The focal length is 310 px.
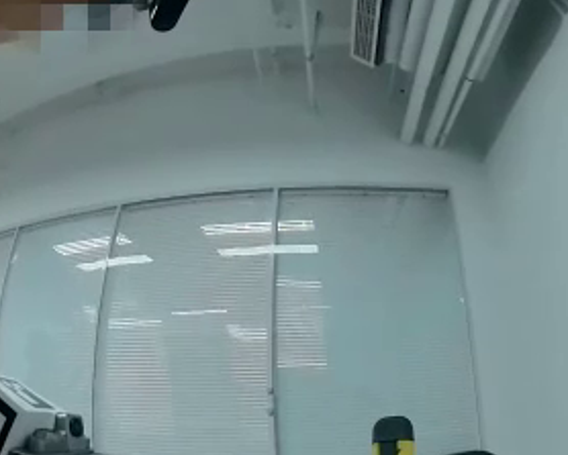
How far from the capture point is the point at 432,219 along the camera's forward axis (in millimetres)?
1836

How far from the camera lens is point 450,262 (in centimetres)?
166.9

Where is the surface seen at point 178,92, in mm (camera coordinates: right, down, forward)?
(-955, -1188, 2887)

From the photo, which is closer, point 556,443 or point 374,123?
point 556,443

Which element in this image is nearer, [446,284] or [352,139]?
[446,284]

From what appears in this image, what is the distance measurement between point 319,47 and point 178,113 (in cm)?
123.2

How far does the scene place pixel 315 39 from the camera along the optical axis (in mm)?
2135

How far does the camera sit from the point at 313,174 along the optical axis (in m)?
2.149

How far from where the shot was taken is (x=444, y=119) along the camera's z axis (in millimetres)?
1899

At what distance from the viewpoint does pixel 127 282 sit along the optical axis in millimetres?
2049

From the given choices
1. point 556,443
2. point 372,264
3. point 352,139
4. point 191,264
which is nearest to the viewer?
point 556,443

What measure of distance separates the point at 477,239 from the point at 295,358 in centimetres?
132.7

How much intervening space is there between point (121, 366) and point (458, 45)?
2630 millimetres

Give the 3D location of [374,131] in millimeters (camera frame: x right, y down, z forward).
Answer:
(624, -726, 2263)

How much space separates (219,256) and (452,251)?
142.7cm

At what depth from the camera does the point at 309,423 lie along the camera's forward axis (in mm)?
1400

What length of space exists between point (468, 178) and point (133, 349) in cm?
243.2

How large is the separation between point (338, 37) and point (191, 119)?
1264 mm

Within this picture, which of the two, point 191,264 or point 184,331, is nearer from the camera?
point 184,331

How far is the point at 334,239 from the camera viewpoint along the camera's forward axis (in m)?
1.887

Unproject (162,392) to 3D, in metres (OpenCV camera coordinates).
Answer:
(-0.749, 0.880, 1.661)

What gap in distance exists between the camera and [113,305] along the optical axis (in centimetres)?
200.0

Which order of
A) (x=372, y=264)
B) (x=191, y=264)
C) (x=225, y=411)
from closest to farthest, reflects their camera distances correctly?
(x=225, y=411) → (x=372, y=264) → (x=191, y=264)
